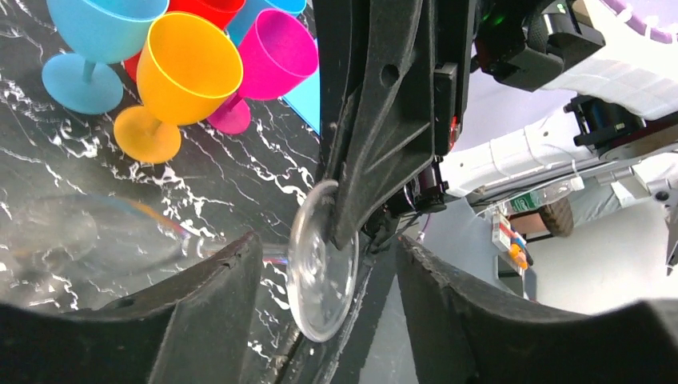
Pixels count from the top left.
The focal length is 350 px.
### If each half of the frame held a separate inventory, which half's inventory, left or right, would contain the blue goblet at column 102, row 26?
left

### Which half of the picture (left or right) would you mask so that the yellow goblet at column 189, row 71 disappears?
left

### Once the photo is flipped top to bottom, which side of the frame holds the blue goblet at column 102, row 26, right or left?
left

### If this photo were printed on thin paper and viewed from the back against a light, which side would the yellow goblet at column 189, row 71 be on, right or left?
right

